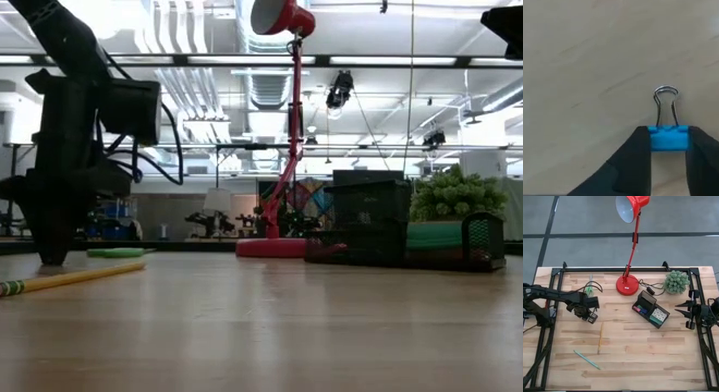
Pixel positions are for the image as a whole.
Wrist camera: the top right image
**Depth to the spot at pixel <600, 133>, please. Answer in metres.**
0.112 metres

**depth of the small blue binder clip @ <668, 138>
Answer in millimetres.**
100 millimetres

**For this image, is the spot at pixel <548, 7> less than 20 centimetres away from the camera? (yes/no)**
yes

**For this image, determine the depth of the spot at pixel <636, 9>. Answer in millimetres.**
90 millimetres

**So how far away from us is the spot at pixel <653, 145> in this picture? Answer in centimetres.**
10.0 centimetres

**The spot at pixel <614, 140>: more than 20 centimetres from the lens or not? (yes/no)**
no

